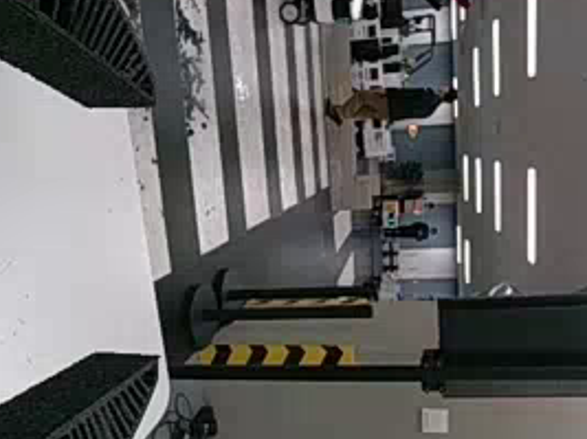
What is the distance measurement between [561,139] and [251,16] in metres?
3.395

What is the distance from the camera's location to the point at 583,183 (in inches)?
164.79

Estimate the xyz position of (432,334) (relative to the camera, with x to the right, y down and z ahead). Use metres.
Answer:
(0.736, 0.613, 2.469)

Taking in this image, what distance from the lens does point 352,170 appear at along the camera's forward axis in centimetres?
766.0

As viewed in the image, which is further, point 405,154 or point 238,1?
point 405,154

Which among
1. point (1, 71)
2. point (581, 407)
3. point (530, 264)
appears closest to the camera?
point (1, 71)

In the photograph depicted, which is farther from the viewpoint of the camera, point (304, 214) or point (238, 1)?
point (304, 214)

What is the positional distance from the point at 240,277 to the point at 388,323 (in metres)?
1.005

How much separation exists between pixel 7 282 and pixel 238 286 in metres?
2.678

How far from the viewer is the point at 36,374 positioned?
0.446 meters

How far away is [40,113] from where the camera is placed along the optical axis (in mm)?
468

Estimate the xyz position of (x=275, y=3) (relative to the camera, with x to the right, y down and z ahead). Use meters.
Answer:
(-0.145, -1.886, 4.205)

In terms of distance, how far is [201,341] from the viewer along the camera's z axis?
95.97 inches

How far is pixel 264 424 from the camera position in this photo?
2.439 m

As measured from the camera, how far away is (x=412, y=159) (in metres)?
14.599

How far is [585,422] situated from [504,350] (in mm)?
1084

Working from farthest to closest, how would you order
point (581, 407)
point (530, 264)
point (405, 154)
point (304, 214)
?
1. point (405, 154)
2. point (530, 264)
3. point (304, 214)
4. point (581, 407)

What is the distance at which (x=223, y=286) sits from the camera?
2780mm

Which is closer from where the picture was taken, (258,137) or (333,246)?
(258,137)

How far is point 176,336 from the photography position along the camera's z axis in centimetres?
228.0

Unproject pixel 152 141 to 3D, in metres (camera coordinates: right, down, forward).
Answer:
(-0.607, -0.339, 2.139)

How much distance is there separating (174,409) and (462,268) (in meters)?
12.385

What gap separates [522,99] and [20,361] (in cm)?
711.2
